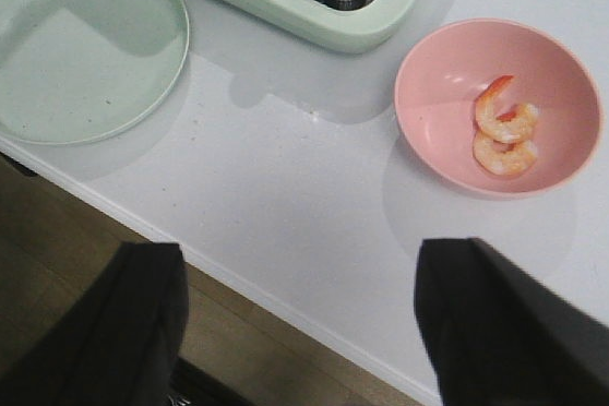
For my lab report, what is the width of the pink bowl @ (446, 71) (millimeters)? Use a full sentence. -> Width-wise, the pink bowl @ (446, 71) comes in at 132 mm.
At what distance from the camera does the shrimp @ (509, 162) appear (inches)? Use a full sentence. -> In this image, the depth of the shrimp @ (509, 162) is roughly 15 in.
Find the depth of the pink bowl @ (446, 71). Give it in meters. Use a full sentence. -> The depth of the pink bowl @ (446, 71) is 0.40 m.
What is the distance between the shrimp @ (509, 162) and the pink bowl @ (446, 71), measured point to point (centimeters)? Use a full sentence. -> The 3D distance between the shrimp @ (509, 162) and the pink bowl @ (446, 71) comes to 8 cm.
